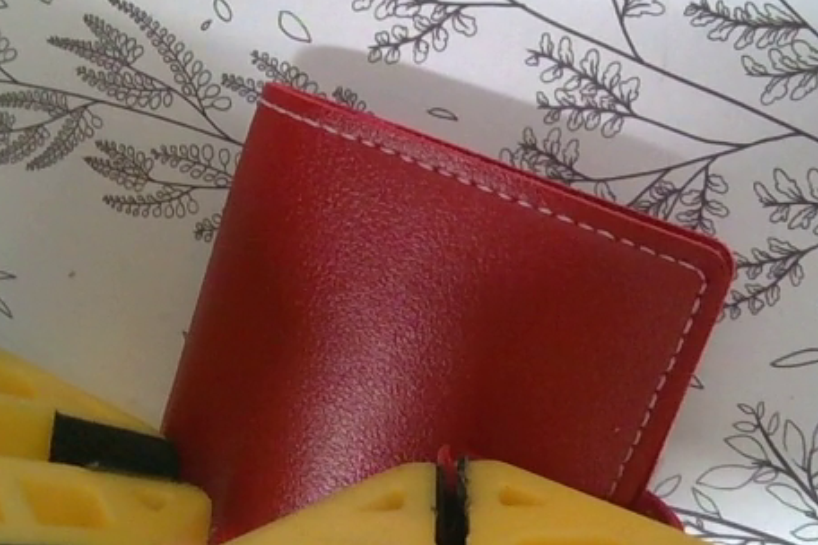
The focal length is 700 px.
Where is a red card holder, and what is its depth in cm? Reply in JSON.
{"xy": [413, 296], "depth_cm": 10.1}
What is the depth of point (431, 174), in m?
0.10
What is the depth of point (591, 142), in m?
0.11
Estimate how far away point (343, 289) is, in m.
0.10
